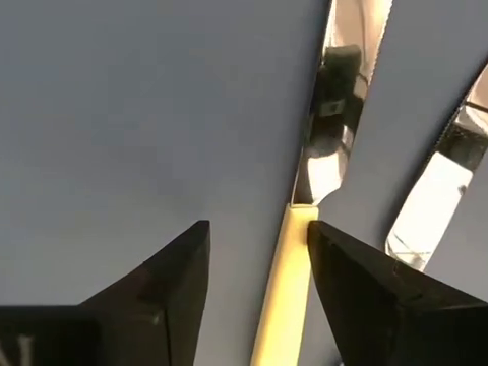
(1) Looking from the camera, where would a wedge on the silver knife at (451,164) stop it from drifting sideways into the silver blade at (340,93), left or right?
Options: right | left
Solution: left
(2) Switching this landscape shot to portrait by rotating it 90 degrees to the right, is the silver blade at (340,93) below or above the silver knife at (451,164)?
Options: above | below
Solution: above
